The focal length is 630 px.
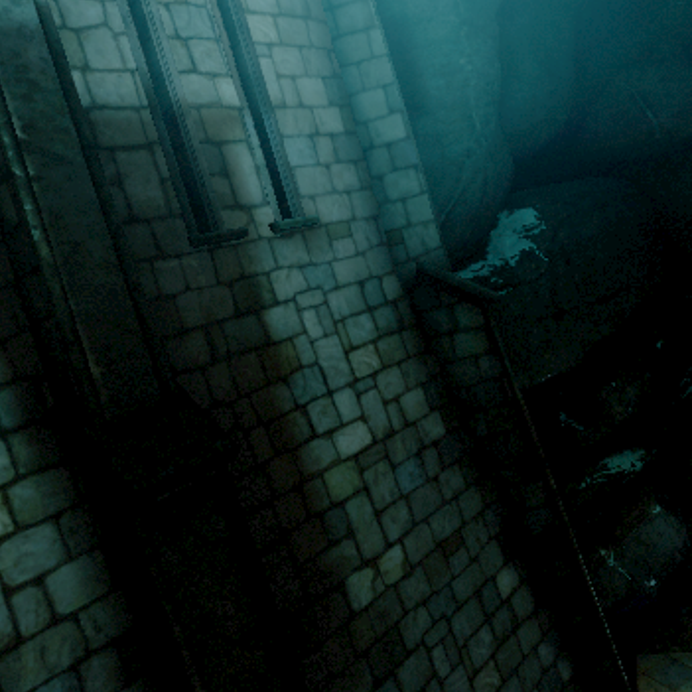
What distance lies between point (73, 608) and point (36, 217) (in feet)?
8.90

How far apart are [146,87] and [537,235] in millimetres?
7230

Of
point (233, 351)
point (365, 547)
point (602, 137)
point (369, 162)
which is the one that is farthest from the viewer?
point (602, 137)

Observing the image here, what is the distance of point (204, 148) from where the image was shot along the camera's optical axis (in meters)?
5.91

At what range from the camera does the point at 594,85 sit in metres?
11.3

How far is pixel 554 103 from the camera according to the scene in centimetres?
981

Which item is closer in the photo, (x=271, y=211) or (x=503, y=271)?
(x=271, y=211)

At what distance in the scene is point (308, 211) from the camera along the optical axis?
6.62m

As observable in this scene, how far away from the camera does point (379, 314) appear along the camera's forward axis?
278 inches

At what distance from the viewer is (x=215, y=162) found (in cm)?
598

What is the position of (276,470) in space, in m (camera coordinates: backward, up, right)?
(-5.86, -1.10, -0.60)

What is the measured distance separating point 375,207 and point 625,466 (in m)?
9.04

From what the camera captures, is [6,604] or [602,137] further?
[602,137]

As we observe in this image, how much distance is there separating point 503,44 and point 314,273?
4.93 metres

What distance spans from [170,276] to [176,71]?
6.36 feet

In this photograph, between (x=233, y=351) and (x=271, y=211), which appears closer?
(x=233, y=351)

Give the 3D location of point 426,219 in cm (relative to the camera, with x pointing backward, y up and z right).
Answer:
(-726, 150, 97)

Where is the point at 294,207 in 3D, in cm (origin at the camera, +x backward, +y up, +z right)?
(-653, 146, -50)

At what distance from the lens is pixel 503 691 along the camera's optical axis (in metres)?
6.90

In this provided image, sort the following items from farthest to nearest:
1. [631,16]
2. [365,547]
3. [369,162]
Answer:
[631,16]
[369,162]
[365,547]

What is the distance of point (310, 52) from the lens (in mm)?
6899

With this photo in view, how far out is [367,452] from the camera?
21.4 ft

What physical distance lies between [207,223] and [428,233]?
8.64ft
